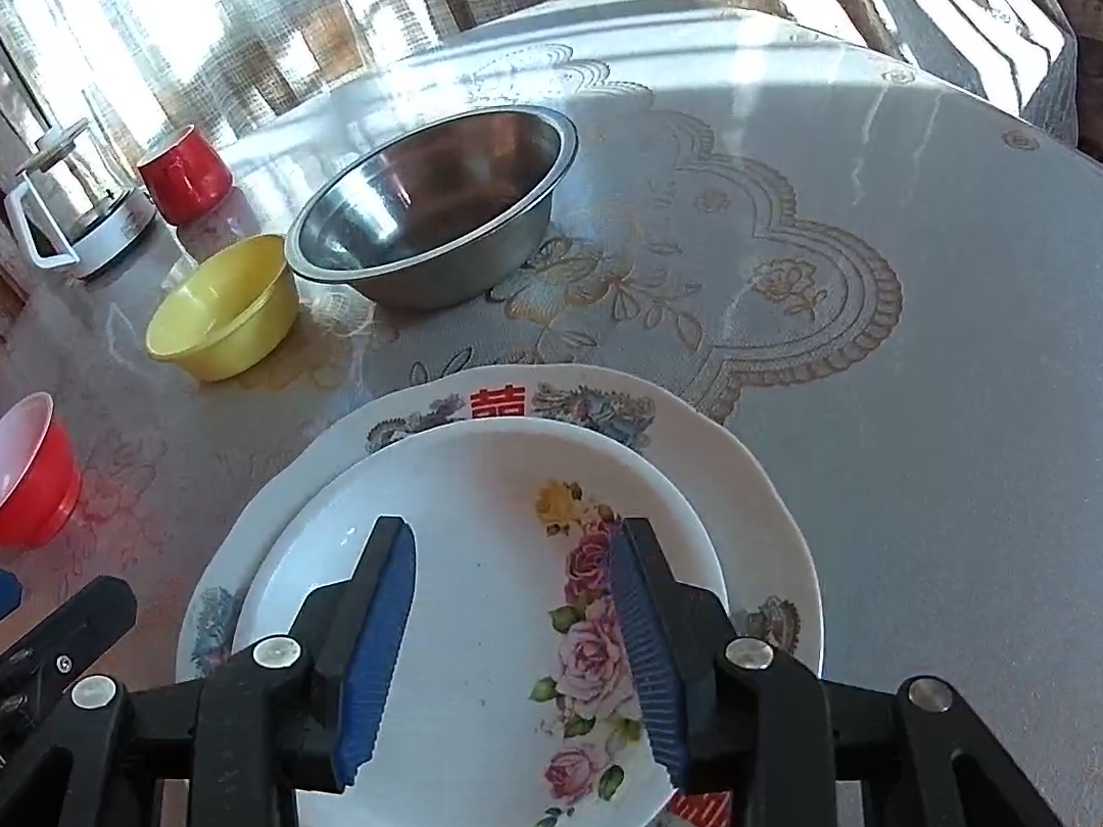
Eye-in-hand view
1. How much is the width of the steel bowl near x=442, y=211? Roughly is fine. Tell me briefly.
Maybe 15 cm.
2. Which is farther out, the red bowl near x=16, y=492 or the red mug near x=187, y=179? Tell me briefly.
The red mug, by depth.
